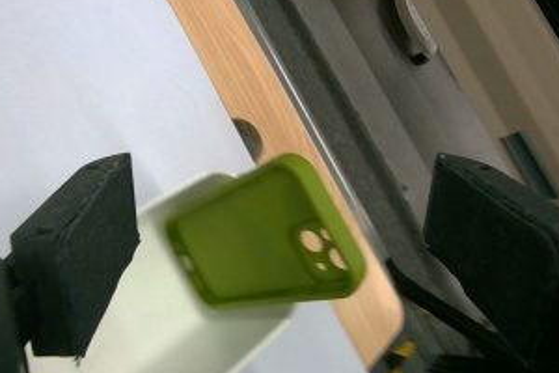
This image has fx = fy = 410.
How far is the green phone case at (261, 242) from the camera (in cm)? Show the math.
True size ≈ 7.5 cm
Endpoints: (229, 183), (294, 301)
Size in the image = √((294 - 229)² + (301 - 183)²) = 135 px
Depth = focal length × true size / size in the image = 410 × 7.5 / 135 = 22.8 cm
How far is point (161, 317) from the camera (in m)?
0.281
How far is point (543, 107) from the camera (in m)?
1.089
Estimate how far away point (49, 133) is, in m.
0.285
